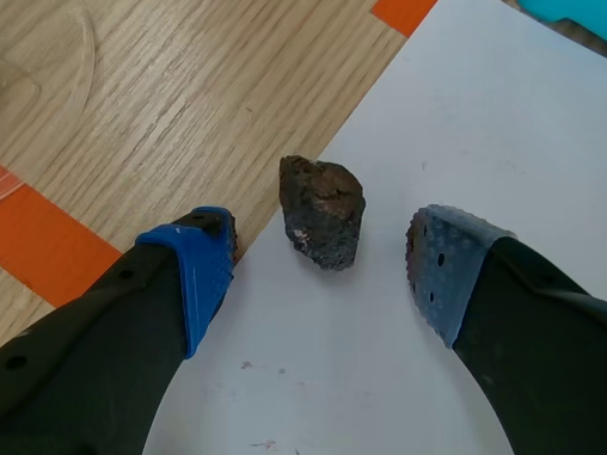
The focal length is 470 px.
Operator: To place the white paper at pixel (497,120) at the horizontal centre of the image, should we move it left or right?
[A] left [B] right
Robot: [A]
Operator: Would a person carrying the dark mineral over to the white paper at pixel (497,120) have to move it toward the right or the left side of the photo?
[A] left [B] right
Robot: [B]
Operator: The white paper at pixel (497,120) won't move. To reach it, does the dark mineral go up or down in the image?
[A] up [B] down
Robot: [A]
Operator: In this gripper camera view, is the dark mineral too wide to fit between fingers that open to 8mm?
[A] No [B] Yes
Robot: [B]
